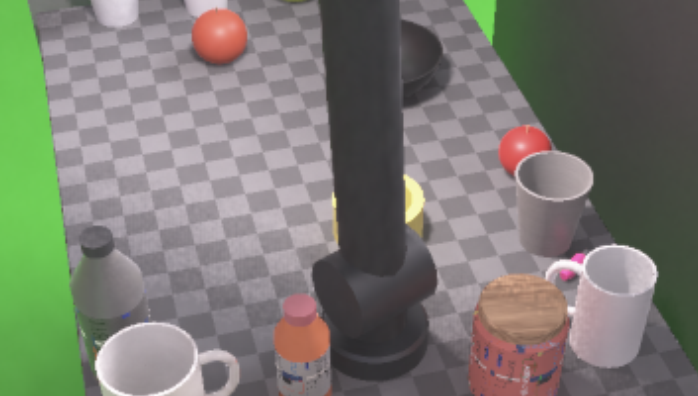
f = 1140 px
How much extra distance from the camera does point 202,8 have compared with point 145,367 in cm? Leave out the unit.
54.1
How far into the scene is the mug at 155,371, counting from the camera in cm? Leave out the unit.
109.6
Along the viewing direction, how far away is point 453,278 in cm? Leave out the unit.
123.8
